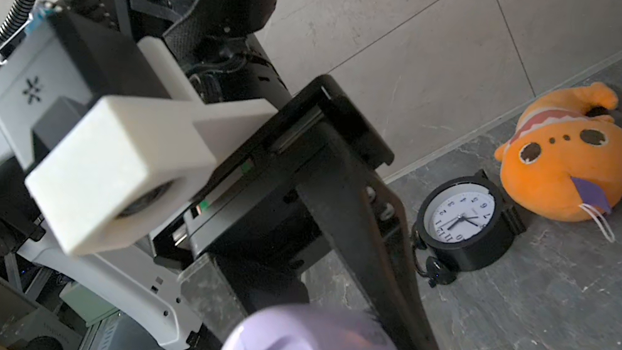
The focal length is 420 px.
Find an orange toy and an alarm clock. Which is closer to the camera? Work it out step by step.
Orange toy: pixel (567, 158), depth ≈ 40.0 cm
Alarm clock: pixel (467, 225), depth ≈ 48.8 cm
Comparison: 40.0 < 48.8
Closer: orange toy
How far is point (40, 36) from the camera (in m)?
0.097
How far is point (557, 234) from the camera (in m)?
0.448
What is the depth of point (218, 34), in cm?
19.6
